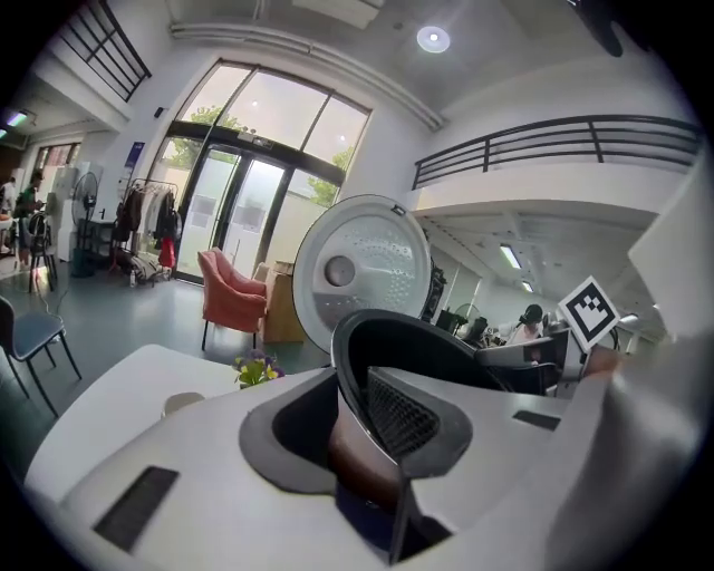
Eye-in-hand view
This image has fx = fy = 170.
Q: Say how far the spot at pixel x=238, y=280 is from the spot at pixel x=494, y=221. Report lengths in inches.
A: 148.6 in
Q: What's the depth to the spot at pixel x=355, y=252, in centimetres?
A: 24.9 cm
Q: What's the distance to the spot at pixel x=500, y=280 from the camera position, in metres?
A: 4.533 m
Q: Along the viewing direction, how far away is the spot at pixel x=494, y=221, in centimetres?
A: 218.6 cm
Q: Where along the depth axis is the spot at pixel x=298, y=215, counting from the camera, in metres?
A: 2.772 m
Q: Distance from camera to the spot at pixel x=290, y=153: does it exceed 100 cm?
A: yes
